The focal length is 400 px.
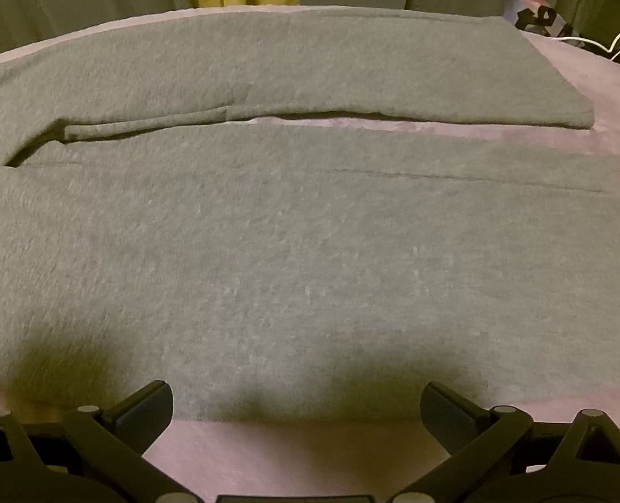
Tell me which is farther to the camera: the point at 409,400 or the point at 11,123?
the point at 11,123

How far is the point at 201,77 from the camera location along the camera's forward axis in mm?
395

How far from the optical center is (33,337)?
268 mm

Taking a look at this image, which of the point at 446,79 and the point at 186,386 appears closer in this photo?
the point at 186,386

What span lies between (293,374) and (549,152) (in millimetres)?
344

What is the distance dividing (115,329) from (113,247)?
2.76 inches

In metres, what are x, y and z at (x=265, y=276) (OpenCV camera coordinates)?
(-0.034, 0.019, 0.303)

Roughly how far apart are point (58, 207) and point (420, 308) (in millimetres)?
327

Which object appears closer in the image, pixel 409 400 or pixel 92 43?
pixel 409 400

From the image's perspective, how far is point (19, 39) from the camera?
1012mm

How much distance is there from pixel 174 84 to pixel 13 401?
1.121 ft

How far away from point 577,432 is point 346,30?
1.642 feet

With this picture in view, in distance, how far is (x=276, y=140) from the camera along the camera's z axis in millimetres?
358

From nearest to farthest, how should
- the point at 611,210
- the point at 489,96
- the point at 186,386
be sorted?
the point at 186,386
the point at 611,210
the point at 489,96

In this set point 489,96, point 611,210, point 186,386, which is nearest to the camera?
point 186,386

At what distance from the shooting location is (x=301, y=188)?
33.7 centimetres

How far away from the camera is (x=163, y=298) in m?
0.293

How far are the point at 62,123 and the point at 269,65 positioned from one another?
22.7 centimetres

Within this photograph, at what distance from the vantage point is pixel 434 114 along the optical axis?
0.382 m

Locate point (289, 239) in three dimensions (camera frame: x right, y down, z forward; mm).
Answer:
(-16, -10, 318)

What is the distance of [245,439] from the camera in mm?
252

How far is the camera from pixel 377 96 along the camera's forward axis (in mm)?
391

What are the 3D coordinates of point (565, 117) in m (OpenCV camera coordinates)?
(0.304, -0.168, 0.394)
